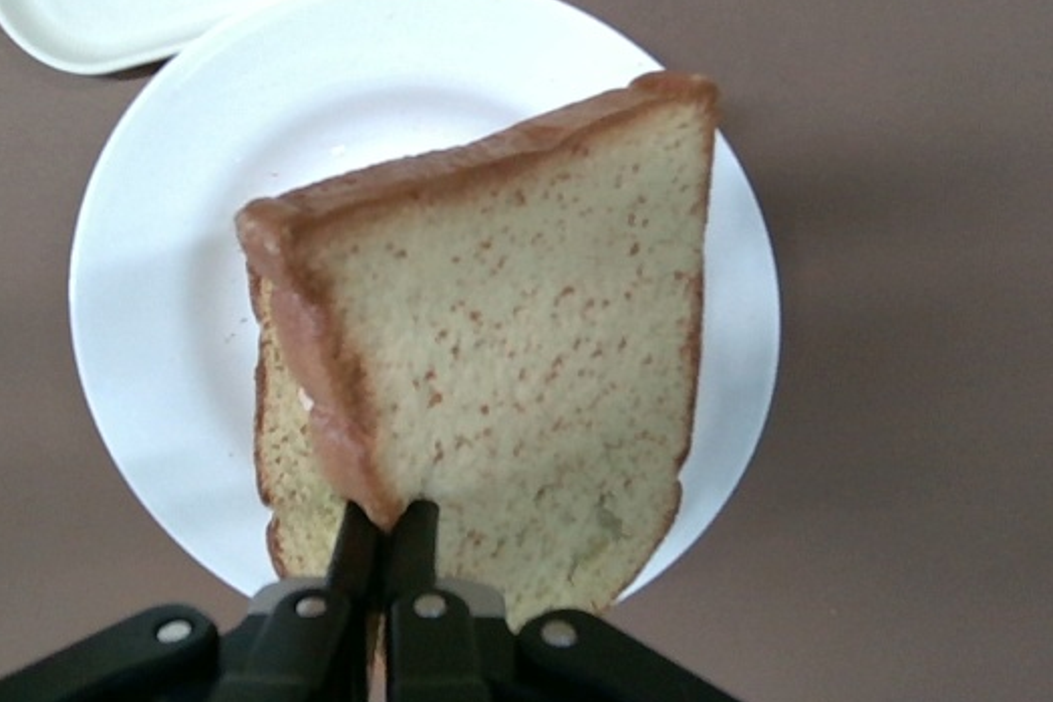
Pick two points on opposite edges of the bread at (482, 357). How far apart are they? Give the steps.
Actual size ~ 10.5 cm
Endpoints: (259, 376), (698, 339)
Apparent size = sqrt((698 - 259)**2 + (376 - 339)**2) = 441 px
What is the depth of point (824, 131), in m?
0.249
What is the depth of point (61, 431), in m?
0.302
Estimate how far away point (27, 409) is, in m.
0.302
